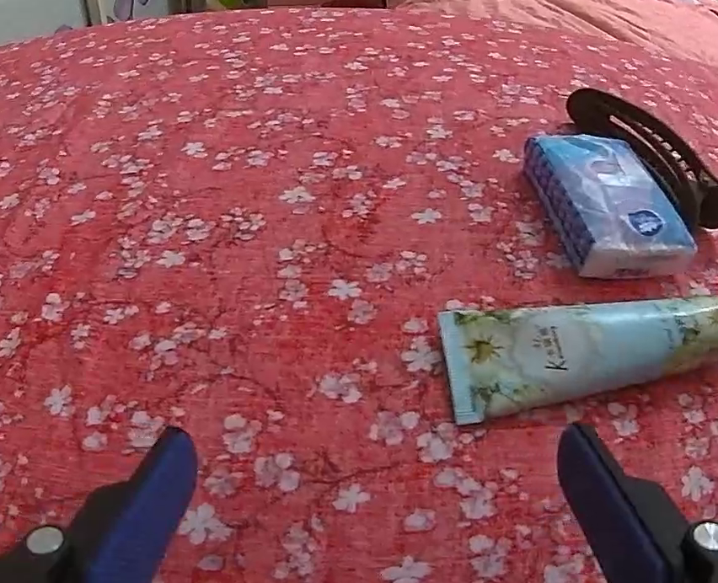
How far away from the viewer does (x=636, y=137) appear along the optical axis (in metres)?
0.23

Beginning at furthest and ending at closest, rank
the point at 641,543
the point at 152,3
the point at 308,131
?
the point at 152,3 → the point at 308,131 → the point at 641,543

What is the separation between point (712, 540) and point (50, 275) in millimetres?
218

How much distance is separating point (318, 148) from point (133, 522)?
19.0 cm

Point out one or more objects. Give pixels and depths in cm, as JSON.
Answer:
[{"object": "tissue pack", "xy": [605, 206], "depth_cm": 18.3}]

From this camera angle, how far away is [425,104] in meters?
0.27

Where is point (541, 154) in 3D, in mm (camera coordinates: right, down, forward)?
(78, -59, 209)

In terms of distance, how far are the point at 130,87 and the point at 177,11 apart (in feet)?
6.64

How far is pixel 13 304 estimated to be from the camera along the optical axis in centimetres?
16.9

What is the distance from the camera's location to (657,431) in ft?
0.47

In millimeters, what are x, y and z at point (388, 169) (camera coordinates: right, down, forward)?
(13, -54, 225)

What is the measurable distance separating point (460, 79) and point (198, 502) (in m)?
0.27

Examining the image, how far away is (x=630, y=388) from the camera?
0.503ft

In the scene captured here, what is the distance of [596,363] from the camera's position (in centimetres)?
14.5

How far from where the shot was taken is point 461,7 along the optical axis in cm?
112.1

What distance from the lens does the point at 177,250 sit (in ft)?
0.62

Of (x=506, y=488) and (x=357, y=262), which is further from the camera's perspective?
(x=357, y=262)
